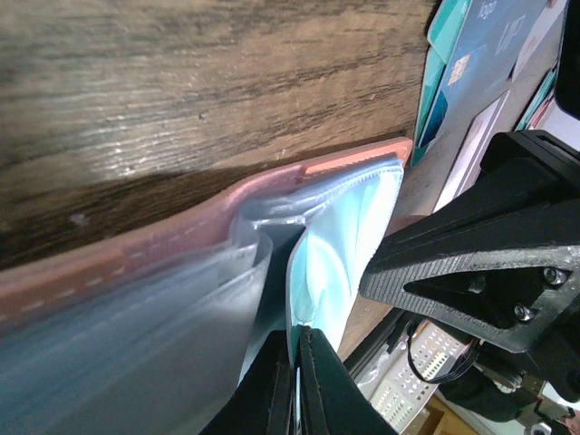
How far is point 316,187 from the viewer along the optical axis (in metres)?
0.081

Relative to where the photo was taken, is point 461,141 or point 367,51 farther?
point 461,141

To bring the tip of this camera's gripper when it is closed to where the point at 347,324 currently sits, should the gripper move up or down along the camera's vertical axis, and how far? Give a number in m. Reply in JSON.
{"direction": "down", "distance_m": 0.026}

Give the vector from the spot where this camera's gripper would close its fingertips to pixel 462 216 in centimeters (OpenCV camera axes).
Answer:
(5.9, -3.6, 3.0)

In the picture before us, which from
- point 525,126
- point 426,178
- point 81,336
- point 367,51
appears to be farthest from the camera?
point 525,126

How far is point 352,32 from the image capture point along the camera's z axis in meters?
0.067

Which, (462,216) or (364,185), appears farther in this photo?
(462,216)

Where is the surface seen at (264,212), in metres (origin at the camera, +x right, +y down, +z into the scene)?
(-0.006, -0.002, 0.069)

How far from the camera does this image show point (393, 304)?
0.438 feet

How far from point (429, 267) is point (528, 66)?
169 mm

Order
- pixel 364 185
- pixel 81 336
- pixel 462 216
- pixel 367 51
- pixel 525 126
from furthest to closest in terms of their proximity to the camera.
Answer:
pixel 525 126
pixel 462 216
pixel 364 185
pixel 367 51
pixel 81 336

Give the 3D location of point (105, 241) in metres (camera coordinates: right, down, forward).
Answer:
(-0.026, 0.003, 0.049)

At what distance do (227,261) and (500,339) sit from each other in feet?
0.427

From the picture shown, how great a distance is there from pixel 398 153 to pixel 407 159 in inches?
0.79

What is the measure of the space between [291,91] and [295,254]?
0.115ft

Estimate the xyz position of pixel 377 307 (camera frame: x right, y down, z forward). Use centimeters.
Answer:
(6.0, 6.2, 25.4)

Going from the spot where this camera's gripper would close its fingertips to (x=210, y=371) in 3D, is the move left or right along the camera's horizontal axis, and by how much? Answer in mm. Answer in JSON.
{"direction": "left", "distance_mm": 18}

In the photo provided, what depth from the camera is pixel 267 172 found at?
0.069m

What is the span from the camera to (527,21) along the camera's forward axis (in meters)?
0.150

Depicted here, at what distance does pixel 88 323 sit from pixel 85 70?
0.101ft

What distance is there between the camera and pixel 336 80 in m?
0.072

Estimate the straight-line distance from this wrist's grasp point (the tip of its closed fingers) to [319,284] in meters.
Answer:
0.019

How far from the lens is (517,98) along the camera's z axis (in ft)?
0.792

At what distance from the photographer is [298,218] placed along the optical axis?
0.255 feet

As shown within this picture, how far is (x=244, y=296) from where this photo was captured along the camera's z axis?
2.70 inches

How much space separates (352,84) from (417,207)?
12.2 cm

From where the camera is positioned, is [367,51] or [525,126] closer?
[367,51]
